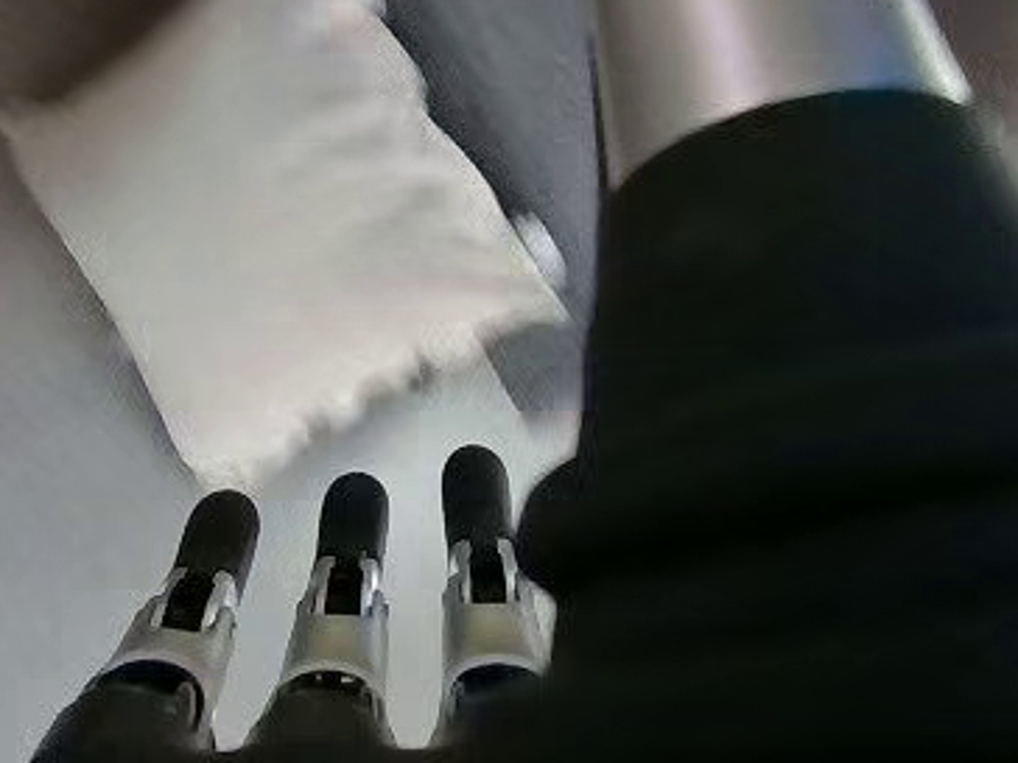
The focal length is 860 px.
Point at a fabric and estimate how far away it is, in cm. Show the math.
Location: (292, 247)
Endpoints: (169, 21), (376, 392)
Size in the image = √((376 - 169)² + (392 - 21)²) = 425 px
True size ≈ 33.5 cm
Depth = focal length × true size / size in the image = 860 × 33.5 / 425 = 67.8 cm
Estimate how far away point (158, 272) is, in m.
0.682
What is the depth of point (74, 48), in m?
0.873
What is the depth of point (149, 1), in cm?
96.3
